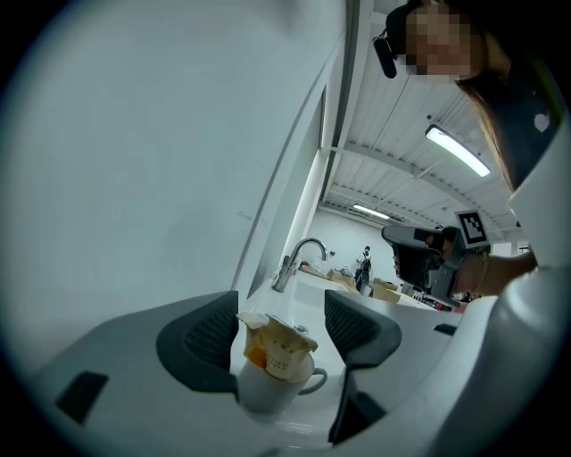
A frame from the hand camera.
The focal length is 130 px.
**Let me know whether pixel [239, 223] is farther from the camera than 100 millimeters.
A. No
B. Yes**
B

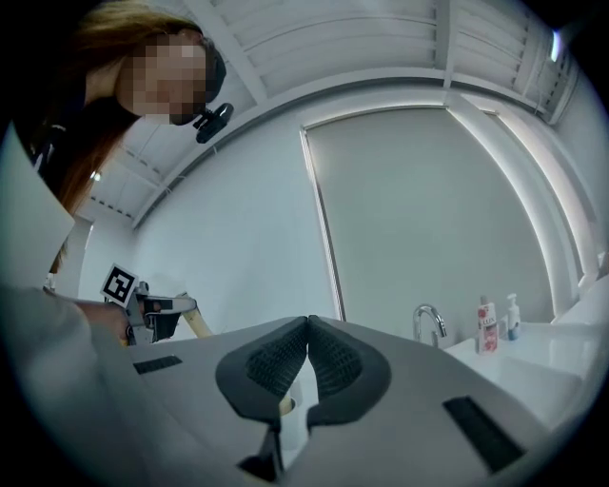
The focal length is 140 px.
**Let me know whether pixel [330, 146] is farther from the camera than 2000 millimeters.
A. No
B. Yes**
A

